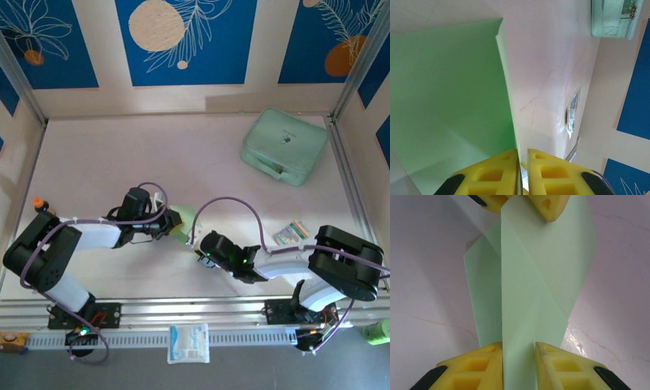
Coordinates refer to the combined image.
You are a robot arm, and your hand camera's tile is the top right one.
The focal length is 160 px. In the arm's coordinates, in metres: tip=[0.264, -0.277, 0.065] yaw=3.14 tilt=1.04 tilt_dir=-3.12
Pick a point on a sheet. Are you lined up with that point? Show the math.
Sheet: at (447, 101)
Where the gripper would land if lowered vertically: (464, 131)
Gap right in the picture ≈ -0.008 m
Gap up in the picture ≈ 0.028 m
Picture right, in the arm's axes = (cos(yaw), sin(yaw)) = (cos(3.14), sin(3.14)) = (-1.000, 0.002)
Picture up, in the arm's axes = (-sin(yaw), cos(yaw)) = (-0.002, -1.000)
Move = gap right · picture right + gap up · picture up = -0.008 · (-1.000, 0.002) + 0.028 · (-0.002, -1.000) = (0.008, -0.028) m
New position = tip + move = (0.264, -0.277) + (0.008, -0.028) = (0.272, -0.305) m
Length of the move = √(0.008² + (-0.028)²) = 0.029 m
Lined up (within 0.02 m)? 0.029 ≥ 0.02, so no
